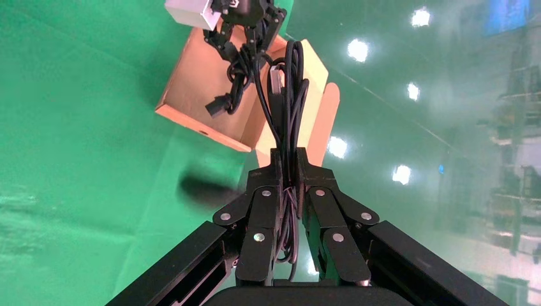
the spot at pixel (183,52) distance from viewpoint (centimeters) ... 47.8
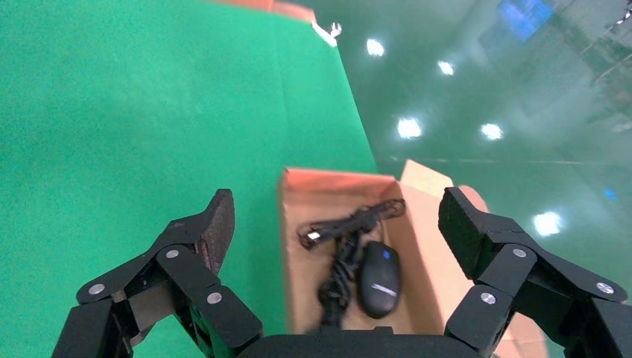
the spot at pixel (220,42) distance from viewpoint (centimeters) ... 60.5
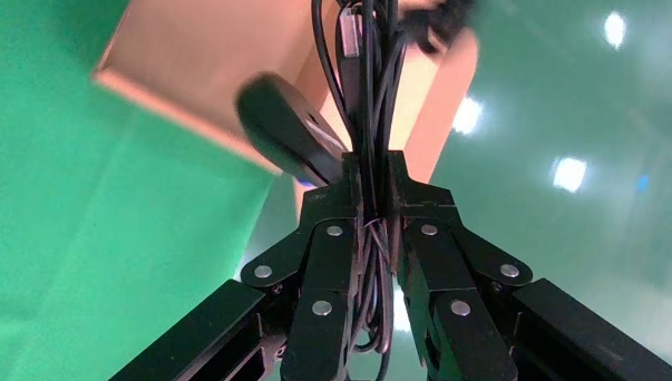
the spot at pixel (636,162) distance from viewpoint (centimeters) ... 86.4
